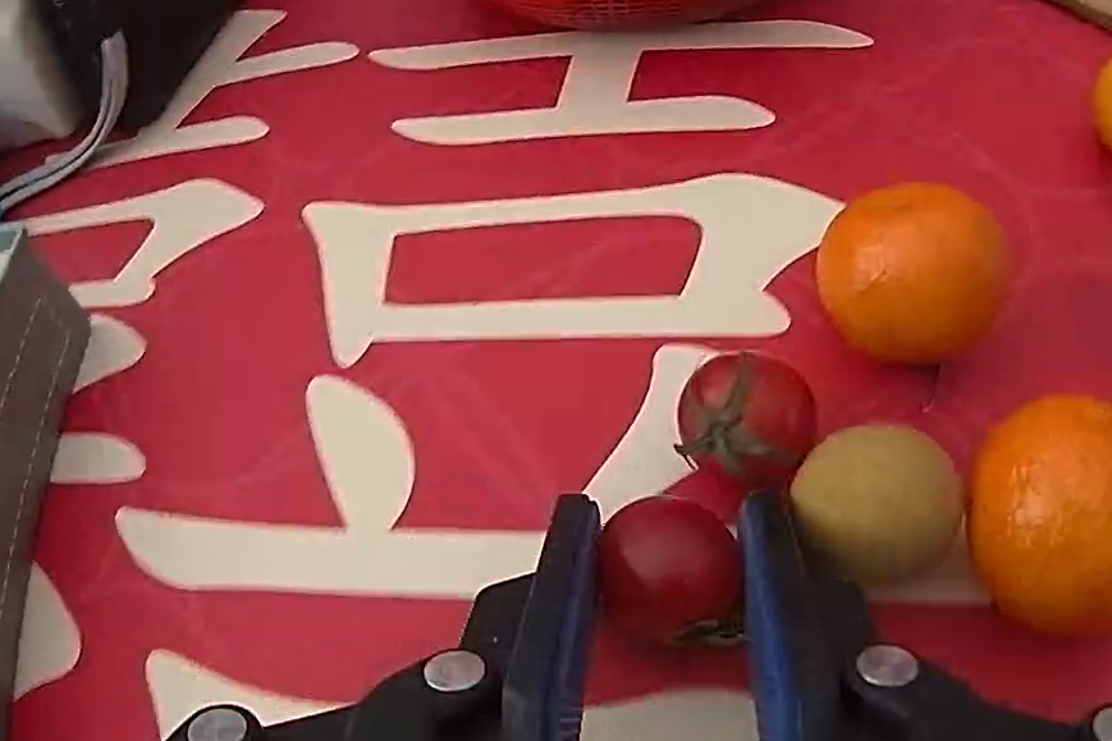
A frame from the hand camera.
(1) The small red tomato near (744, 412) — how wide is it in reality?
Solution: 2.2 cm.
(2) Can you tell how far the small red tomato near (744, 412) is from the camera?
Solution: 12.0 cm.
